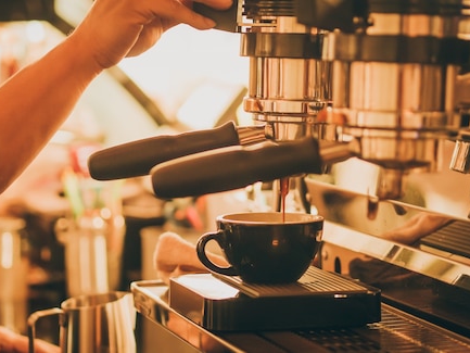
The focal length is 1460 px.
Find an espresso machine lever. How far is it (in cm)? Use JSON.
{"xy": [244, 166], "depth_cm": 76.3}
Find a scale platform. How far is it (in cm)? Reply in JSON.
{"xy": [276, 303], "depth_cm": 90.2}
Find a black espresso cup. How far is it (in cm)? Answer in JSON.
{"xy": [265, 246], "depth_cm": 91.0}
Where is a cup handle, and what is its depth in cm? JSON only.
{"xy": [206, 260], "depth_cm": 95.3}
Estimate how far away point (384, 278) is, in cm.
100.6
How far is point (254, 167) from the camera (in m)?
0.763
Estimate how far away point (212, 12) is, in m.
0.894
